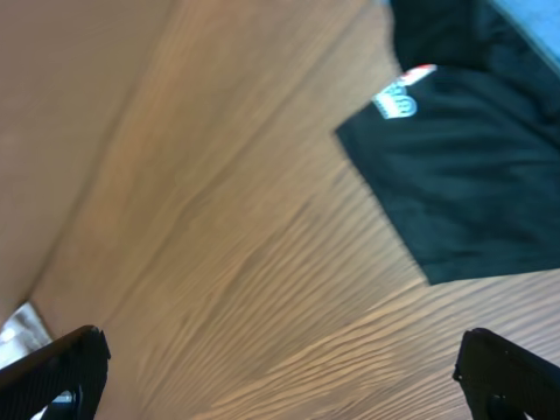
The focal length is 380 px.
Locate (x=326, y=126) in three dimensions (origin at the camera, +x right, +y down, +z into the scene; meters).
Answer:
(0.042, -0.077, 0.347)

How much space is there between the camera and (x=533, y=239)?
272 millimetres

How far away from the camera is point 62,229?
2.120ft

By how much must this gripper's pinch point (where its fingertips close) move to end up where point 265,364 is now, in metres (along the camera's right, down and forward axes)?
(-0.018, 0.155, 0.369)

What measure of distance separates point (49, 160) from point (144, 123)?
132mm

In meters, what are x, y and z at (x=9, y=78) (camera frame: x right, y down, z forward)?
(-0.253, -0.123, 0.352)

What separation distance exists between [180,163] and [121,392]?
46.8 cm

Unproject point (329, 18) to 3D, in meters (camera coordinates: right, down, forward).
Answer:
(0.042, -0.164, 0.322)

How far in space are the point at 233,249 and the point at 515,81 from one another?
0.317 meters

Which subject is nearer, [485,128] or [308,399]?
[485,128]

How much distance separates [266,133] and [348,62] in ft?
0.348

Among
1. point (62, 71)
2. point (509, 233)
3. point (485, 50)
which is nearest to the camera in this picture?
point (485, 50)

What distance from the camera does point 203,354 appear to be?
523 mm

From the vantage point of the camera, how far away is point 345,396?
1.342ft

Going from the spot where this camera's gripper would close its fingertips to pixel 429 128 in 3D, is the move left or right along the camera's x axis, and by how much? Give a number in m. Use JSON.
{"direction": "right", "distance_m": 0.114}

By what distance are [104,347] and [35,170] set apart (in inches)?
18.74

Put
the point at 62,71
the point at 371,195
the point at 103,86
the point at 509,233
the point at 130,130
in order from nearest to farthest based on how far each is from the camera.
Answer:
1. the point at 509,233
2. the point at 371,195
3. the point at 62,71
4. the point at 103,86
5. the point at 130,130

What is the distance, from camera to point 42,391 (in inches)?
2.79

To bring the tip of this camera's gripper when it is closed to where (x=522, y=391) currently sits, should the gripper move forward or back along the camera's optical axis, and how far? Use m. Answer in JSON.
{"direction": "back", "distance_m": 0.023}

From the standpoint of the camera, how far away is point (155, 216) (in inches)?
19.94

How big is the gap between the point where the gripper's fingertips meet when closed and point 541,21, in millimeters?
237

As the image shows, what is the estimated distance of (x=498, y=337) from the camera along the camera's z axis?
0.083 metres

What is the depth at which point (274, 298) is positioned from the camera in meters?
0.429

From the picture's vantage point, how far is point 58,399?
0.078m

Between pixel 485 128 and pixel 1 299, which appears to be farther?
pixel 1 299

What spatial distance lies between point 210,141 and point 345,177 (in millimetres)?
165

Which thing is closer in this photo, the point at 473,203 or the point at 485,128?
the point at 485,128
